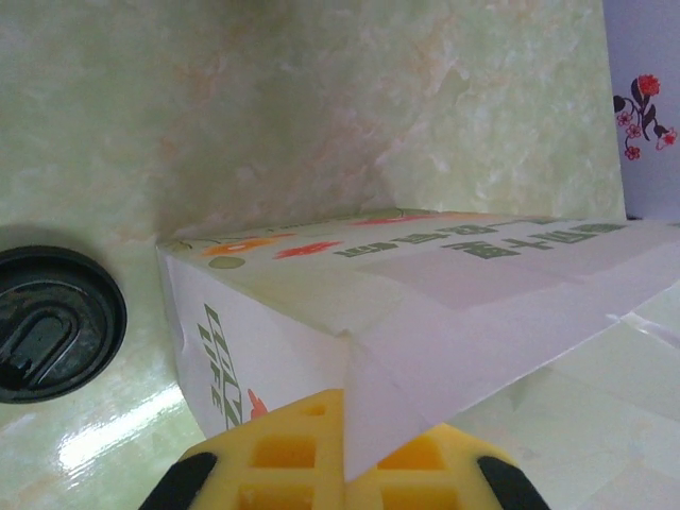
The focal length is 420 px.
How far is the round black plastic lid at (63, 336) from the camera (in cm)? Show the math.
Actual size ≈ 8.5 cm
Opposite edges: (63, 249), (63, 394)
Size in the image = 394 - 249 = 145 px
Depth = focal length · actual size / size in the image = 420 · 8.5 / 145 = 24.6 cm
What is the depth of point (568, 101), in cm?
50.2
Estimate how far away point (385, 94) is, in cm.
36.3
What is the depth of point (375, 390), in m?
0.077
